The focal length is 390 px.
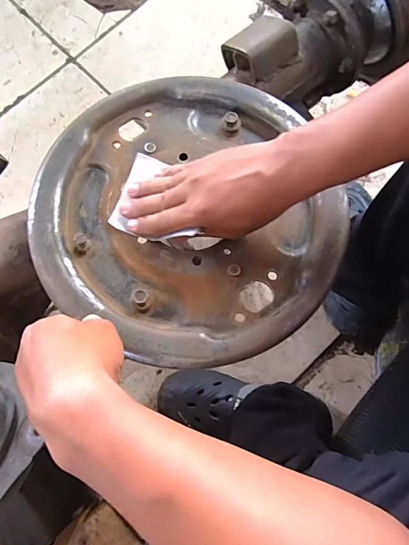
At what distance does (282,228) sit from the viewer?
0.387 m

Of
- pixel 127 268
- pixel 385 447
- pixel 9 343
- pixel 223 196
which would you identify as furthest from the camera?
pixel 385 447

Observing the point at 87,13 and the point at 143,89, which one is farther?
the point at 87,13

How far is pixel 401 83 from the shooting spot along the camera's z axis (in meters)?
0.270

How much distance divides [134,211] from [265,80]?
8.75 inches

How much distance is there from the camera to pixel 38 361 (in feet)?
0.806

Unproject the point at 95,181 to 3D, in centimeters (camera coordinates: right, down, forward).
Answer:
(-11.1, -9.2, 40.1)

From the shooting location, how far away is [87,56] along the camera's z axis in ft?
2.799

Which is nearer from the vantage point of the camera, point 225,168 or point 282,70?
point 225,168

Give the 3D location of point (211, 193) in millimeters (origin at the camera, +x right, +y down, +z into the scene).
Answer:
(6, -64, 321)

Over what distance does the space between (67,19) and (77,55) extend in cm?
9.7

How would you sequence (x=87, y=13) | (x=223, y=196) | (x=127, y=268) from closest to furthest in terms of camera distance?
(x=223, y=196), (x=127, y=268), (x=87, y=13)

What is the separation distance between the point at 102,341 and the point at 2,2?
98.1 centimetres

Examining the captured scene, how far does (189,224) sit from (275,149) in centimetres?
9.4

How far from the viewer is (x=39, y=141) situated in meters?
0.805

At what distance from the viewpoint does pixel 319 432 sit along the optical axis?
0.469 metres

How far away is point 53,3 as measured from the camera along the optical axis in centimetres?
88.3

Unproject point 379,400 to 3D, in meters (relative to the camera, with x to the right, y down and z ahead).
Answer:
(0.215, 0.157, 0.484)

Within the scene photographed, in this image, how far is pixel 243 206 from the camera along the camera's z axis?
321 mm

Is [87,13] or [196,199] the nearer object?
[196,199]

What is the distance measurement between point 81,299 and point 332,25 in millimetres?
408

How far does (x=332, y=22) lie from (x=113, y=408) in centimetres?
46.6

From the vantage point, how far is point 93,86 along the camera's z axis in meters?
0.838
